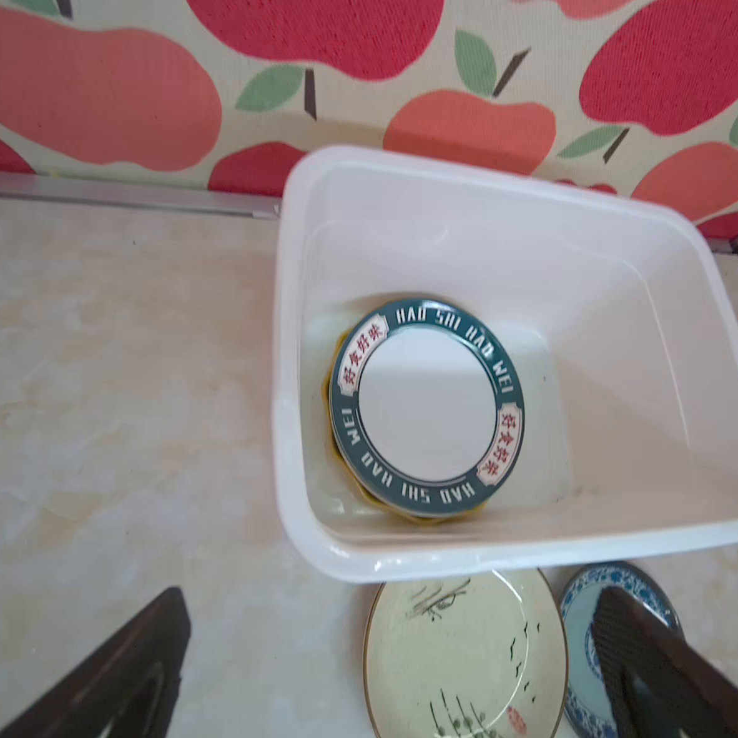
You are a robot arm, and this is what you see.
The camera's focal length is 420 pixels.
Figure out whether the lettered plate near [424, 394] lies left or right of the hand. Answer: right
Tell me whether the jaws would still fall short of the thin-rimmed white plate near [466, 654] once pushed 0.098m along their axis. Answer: yes
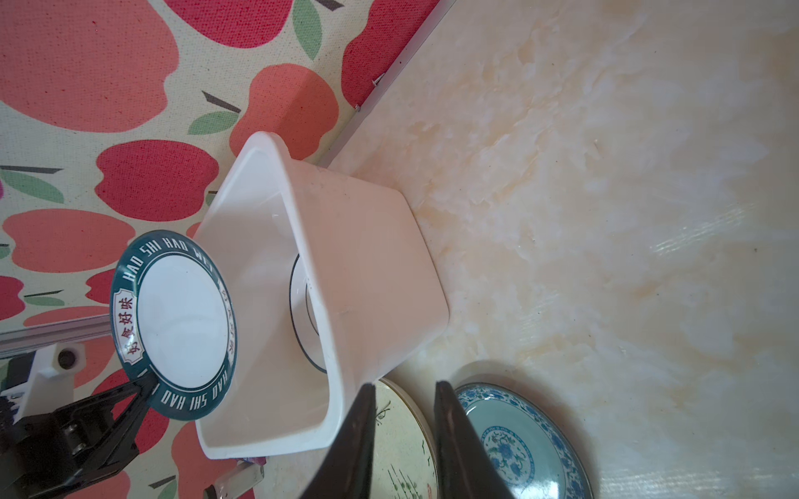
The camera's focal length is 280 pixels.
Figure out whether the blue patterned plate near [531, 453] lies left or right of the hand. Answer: right
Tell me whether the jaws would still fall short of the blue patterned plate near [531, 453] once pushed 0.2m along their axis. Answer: no
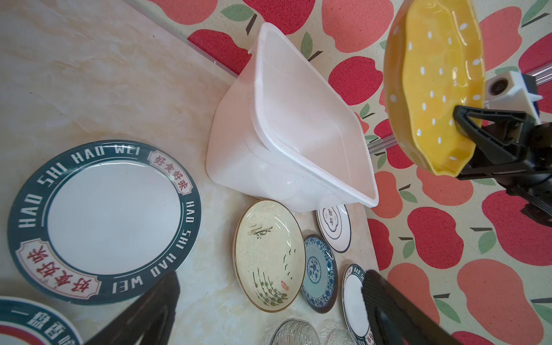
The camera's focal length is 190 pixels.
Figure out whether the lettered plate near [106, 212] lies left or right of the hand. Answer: left
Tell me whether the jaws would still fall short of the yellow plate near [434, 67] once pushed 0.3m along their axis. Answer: no
